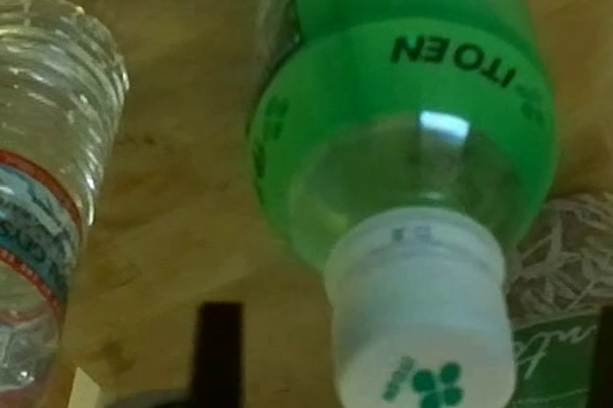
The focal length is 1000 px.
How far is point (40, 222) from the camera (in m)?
0.27
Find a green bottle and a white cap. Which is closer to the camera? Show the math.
Green bottle: at (409, 69), depth ≈ 18.6 cm
White cap: at (424, 344), depth ≈ 15.8 cm
Depths: 15.8 < 18.6
Answer: white cap
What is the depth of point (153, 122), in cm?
38.8
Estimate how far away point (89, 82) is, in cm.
33.1
